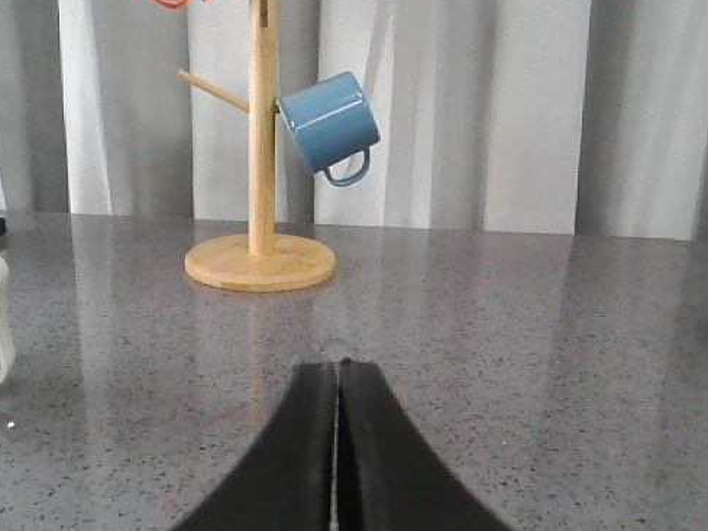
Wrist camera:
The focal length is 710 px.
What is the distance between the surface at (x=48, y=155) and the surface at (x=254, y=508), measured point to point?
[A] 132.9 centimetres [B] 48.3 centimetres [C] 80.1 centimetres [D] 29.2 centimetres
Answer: C
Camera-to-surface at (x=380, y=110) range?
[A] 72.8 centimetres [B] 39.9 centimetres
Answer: A
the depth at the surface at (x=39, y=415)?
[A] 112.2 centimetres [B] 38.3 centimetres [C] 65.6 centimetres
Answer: B
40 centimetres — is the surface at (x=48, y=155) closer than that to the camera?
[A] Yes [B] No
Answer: B
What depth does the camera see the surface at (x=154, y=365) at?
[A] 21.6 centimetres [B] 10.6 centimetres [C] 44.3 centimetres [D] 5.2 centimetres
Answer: C
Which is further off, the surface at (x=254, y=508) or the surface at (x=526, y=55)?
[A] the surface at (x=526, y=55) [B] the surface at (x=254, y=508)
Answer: A
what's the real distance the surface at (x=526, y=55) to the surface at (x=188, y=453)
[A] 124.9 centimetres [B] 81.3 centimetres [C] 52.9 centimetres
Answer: C
